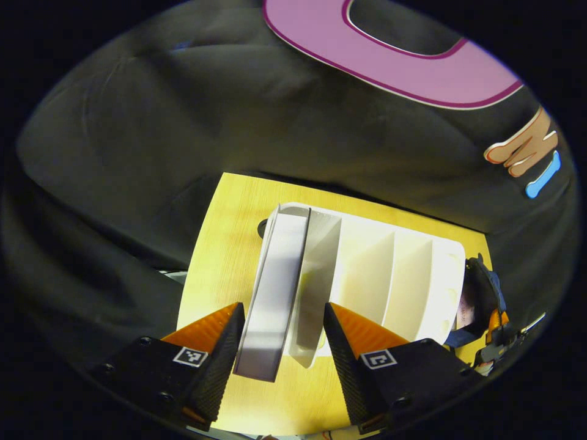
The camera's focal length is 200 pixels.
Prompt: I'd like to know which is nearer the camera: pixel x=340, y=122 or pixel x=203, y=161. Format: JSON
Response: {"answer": "pixel x=340, y=122"}

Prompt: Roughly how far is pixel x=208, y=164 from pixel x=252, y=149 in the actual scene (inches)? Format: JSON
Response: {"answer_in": 3.8}

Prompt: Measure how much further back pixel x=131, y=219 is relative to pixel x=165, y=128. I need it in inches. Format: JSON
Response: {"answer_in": 3.6}

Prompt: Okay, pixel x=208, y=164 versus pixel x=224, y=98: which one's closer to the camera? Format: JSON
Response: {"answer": "pixel x=224, y=98"}

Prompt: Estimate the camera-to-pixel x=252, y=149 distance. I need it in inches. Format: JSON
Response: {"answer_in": 13.5}

